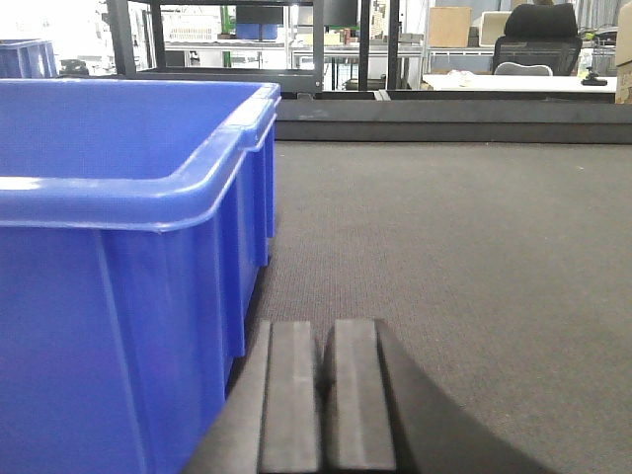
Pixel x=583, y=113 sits 95.8 cm from the camera.
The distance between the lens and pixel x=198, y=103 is 50.0 cm.
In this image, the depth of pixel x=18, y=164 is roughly 52.6 cm.
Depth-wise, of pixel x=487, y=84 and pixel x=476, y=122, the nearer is pixel x=476, y=122.
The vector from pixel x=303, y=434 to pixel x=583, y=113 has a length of 105.6 cm.
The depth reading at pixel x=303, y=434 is 7.7 cm.
